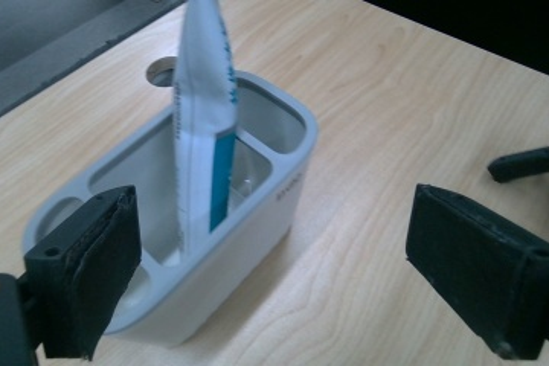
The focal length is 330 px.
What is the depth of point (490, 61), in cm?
35.1
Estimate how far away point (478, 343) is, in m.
0.218
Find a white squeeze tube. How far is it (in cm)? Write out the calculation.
Position in the image: (205, 96)
Endpoints: (176, 128), (234, 128)
Apparent size = 234 - 176 = 58 px
True size ≈ 2.9 cm
Distance = focal length × true size / apparent size = 330 × 2.9 / 58 = 16.5 cm
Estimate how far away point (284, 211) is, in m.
0.206
